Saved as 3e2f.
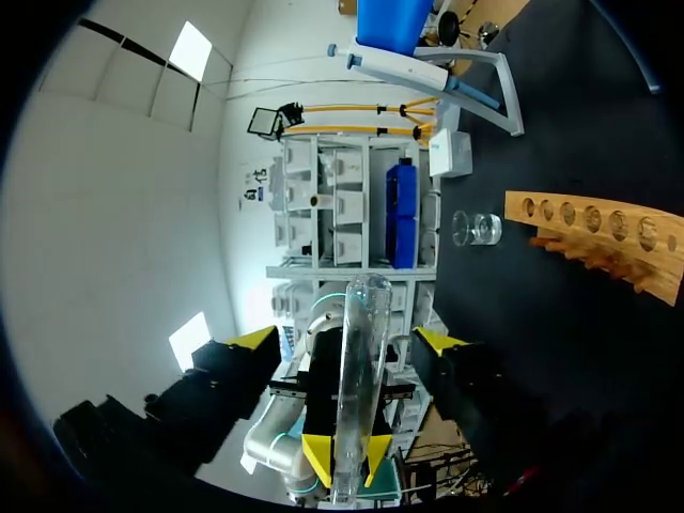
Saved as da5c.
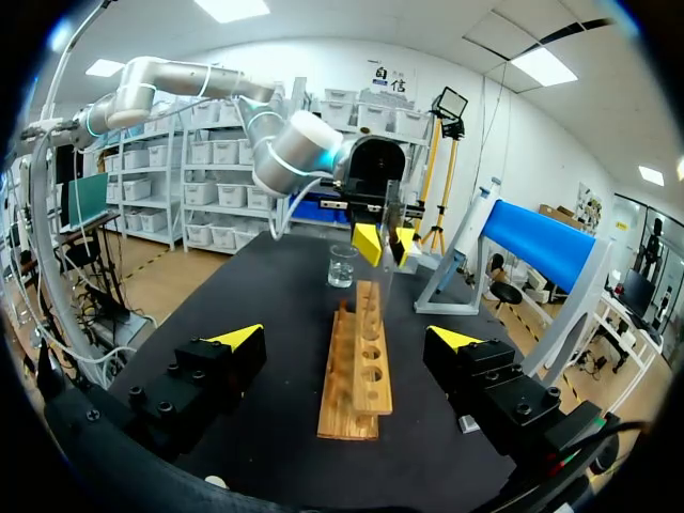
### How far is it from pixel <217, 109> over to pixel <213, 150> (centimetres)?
roughly 43 cm

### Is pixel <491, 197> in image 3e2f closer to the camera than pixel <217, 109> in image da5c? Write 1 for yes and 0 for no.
1

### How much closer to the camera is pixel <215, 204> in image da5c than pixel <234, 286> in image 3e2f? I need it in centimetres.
53 cm

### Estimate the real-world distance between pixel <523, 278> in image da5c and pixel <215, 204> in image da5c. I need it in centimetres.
roughly 363 cm

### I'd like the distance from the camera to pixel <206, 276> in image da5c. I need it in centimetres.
roughly 175 cm

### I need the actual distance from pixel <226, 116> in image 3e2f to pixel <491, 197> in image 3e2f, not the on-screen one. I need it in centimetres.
roughly 290 cm

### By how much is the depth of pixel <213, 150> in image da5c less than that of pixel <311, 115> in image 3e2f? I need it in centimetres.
28 cm

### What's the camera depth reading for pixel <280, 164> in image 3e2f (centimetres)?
roughly 223 cm

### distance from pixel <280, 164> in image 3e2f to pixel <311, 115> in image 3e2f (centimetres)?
roughly 64 cm

